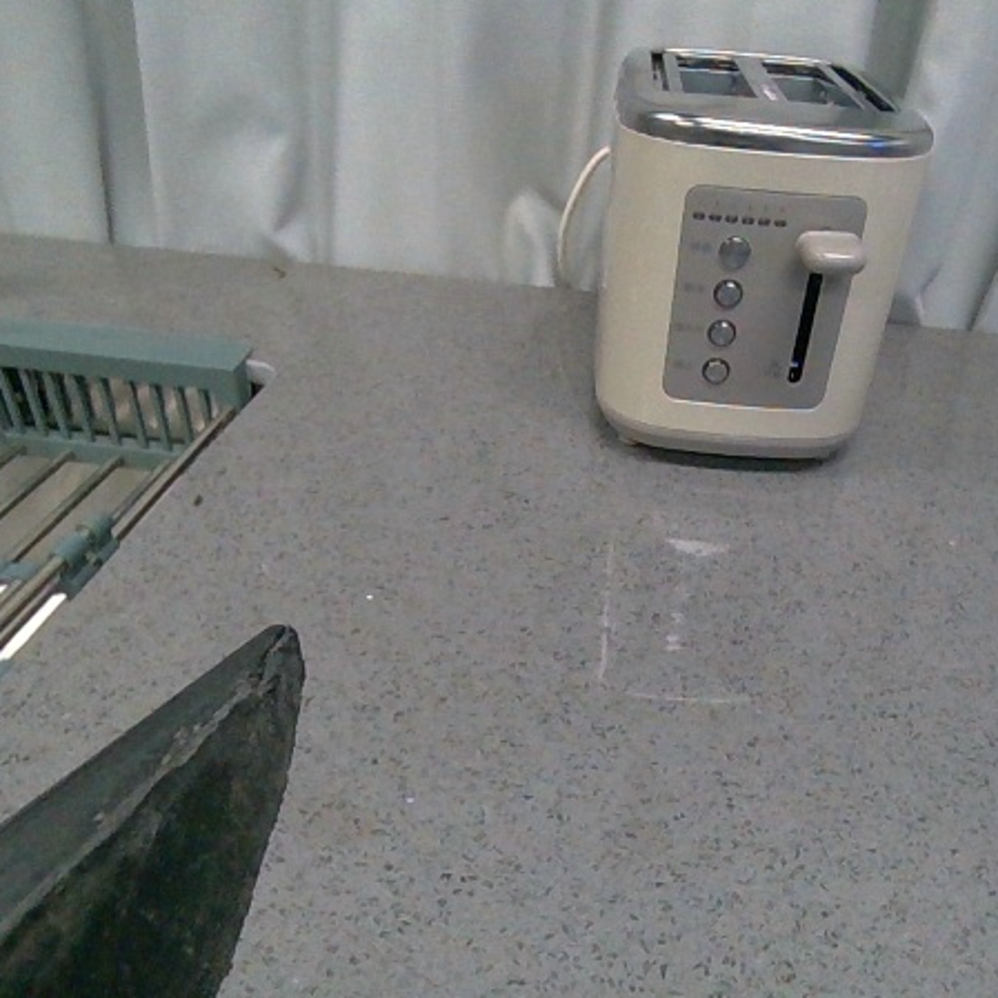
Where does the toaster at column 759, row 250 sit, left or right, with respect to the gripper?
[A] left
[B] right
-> B
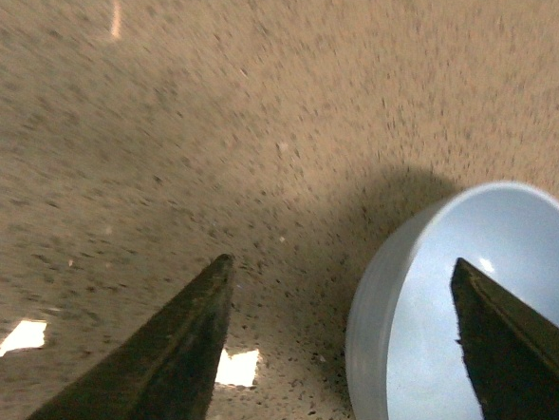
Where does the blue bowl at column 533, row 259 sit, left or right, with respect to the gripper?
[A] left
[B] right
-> B
